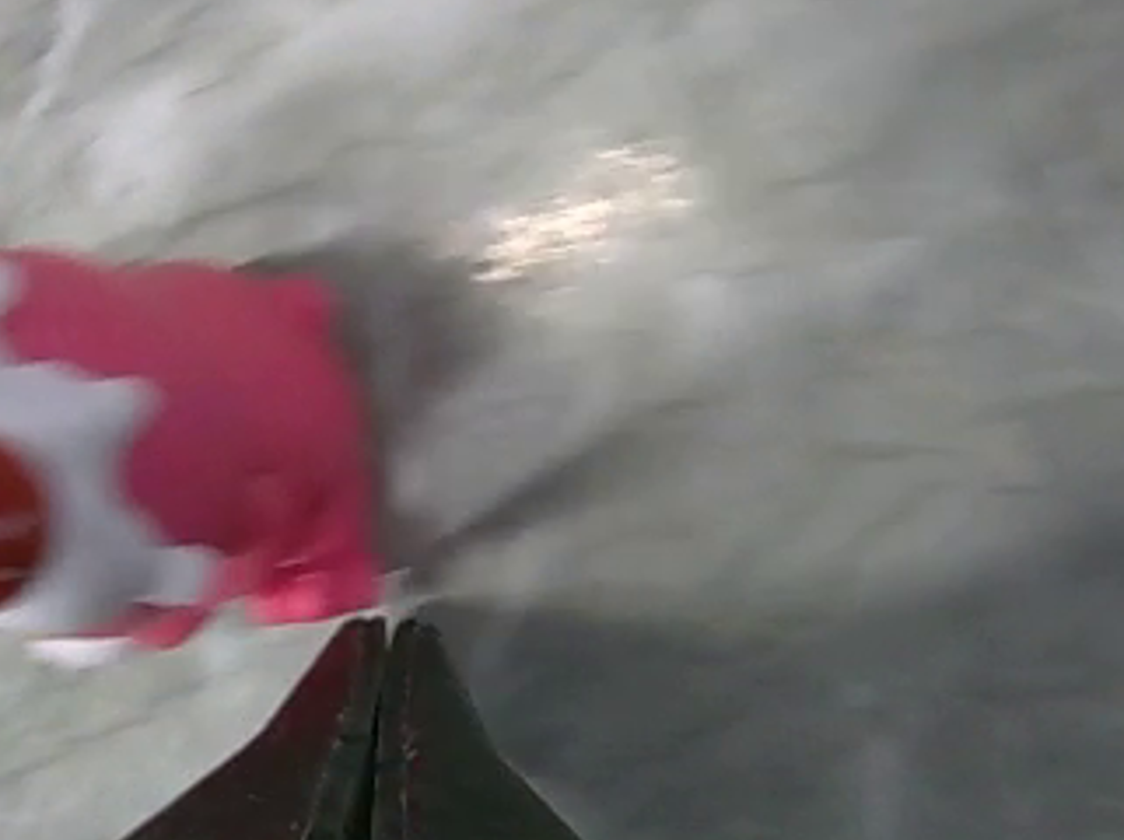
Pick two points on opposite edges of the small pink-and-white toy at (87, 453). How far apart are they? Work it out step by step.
Actual span ≈ 3.3 cm
Opposite edges: (54, 253), (120, 647)
Apparent span = √((120 − 54)² + (647 − 253)²) = 399 px
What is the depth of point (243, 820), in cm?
9.0
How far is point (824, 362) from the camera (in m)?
0.13
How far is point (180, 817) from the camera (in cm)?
9.2
